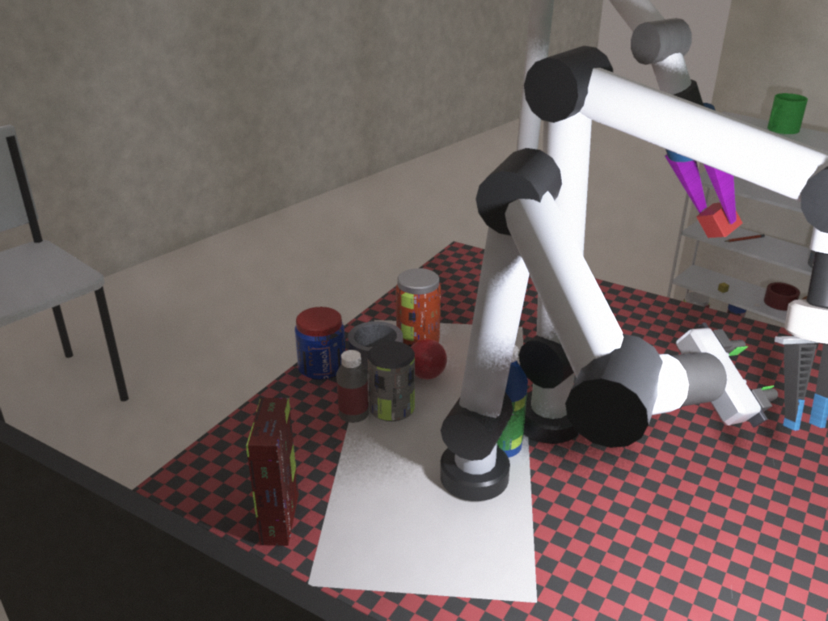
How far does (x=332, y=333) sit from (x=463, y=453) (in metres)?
0.352

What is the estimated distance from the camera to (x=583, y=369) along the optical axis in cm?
74.4

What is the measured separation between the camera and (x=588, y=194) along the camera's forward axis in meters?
4.158

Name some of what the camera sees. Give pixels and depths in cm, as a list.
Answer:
- box (273, 471): 97.2 cm
- ball (428, 359): 131.5 cm

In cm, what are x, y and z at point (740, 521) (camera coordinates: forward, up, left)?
(107.7, -28.8, -44.4)

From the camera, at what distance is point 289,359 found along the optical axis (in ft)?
9.339

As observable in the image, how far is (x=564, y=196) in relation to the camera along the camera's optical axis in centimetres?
103.5

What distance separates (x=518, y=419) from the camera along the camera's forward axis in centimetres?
115.6

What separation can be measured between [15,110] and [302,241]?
1292 millimetres

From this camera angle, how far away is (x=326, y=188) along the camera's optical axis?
164.19 inches

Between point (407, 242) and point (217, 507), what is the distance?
2.647m

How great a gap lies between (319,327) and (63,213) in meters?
2.246

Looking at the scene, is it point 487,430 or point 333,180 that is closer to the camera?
point 487,430

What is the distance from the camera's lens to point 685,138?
93.0 cm

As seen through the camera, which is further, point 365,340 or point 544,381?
point 365,340

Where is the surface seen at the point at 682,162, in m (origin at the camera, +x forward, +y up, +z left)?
(1.175, 0.219, -0.398)

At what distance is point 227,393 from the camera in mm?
2673

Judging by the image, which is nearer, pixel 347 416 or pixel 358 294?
pixel 347 416
